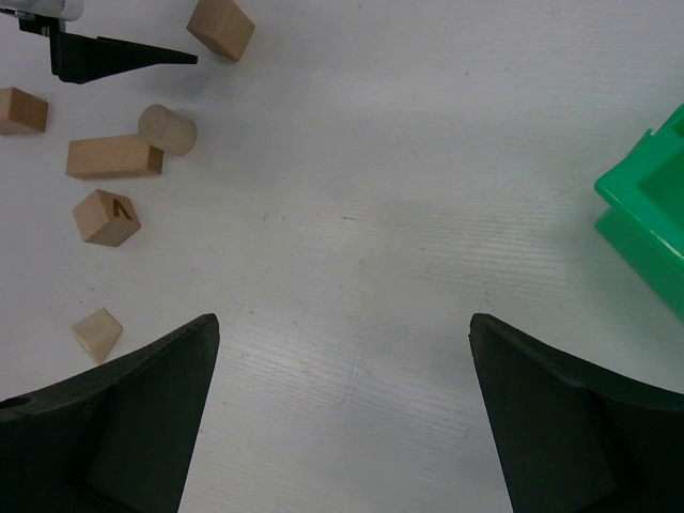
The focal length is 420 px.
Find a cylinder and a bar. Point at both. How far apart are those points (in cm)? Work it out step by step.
Cylinder: pixel (167, 128), depth ≈ 30.5 cm
Bar: pixel (113, 157), depth ≈ 33.5 cm
Gap across the image ≈ 5.8 cm
Depth gap = 33.5 - 30.5 = 3.0 cm
Distance = sqrt(gap across the image^2 + depth gap^2) = sqrt(5.8^2 + 3.0^2) = 6.5 cm
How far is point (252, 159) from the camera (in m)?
0.30
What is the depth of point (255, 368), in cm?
28.5
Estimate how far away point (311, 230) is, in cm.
28.1
